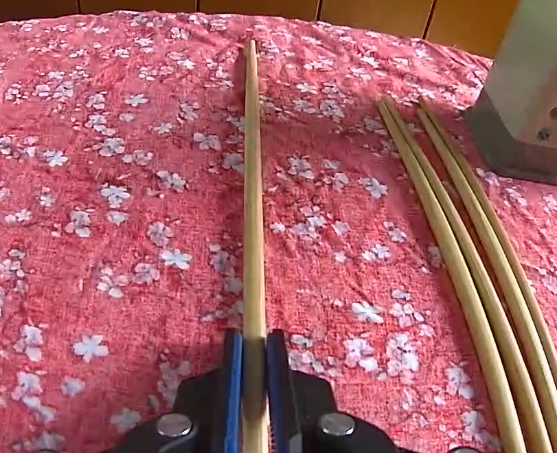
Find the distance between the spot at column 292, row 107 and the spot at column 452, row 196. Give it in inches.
About 3.6 inches.

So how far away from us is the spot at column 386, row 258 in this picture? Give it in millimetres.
About 159 millimetres.

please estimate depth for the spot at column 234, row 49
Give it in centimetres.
About 24.2 centimetres.

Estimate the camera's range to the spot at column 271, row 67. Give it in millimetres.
About 234 millimetres.

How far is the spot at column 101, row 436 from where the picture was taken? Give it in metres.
About 0.104 metres.

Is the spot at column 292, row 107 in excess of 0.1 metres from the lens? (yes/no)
Yes.

